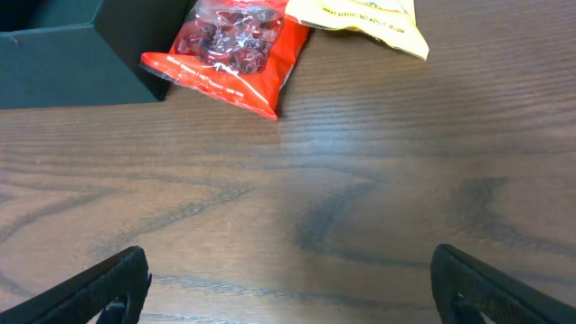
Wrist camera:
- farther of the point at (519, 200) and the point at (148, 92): point at (148, 92)
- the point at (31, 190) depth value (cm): 22.9
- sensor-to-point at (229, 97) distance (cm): 20.7
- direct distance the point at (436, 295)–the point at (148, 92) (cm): 23.4
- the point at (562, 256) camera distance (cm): 15.7
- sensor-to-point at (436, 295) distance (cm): 9.1
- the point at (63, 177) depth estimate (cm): 22.9
